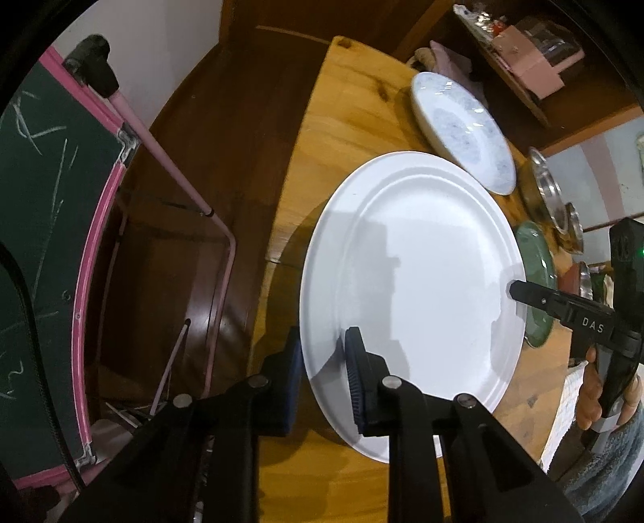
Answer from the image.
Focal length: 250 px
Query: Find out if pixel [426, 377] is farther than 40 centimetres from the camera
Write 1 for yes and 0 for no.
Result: 0
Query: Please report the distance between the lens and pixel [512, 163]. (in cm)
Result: Pixel [512, 163] sits about 23.6 centimetres away.
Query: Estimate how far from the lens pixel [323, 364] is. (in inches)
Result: Around 4.4 inches.
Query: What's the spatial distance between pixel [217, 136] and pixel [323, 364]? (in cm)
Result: approx 99.4 centimetres
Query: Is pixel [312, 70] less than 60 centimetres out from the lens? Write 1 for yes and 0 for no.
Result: 0
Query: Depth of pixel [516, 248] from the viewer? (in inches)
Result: Roughly 7.2 inches from the viewpoint.
